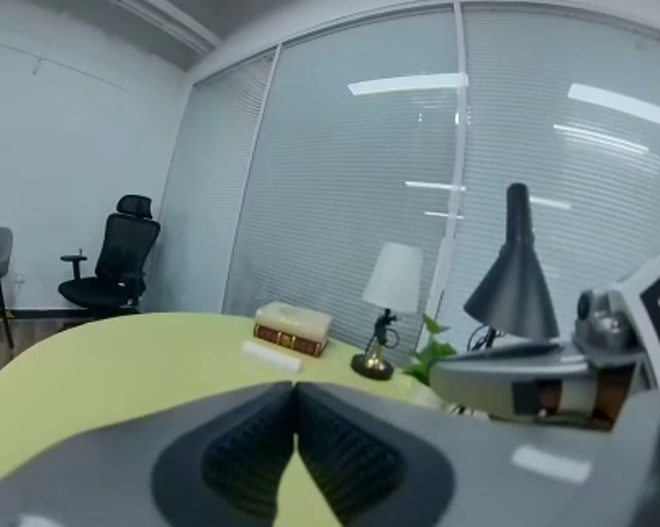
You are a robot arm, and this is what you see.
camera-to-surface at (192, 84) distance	6.0 feet
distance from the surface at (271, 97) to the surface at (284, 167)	1.8 feet
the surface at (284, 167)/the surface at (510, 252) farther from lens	the surface at (284, 167)
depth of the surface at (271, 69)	4.4 feet
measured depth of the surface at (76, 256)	4.2 feet
